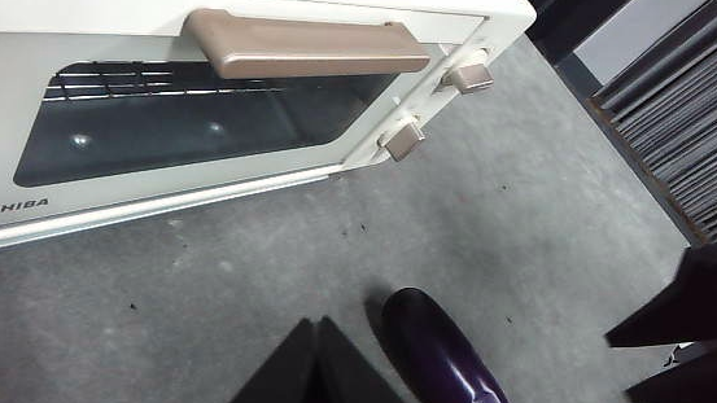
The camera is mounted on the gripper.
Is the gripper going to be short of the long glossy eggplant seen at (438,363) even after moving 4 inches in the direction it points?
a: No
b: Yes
b
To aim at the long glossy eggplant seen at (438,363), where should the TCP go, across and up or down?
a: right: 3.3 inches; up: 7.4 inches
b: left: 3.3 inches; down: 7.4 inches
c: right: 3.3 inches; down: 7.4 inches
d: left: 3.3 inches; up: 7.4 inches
c
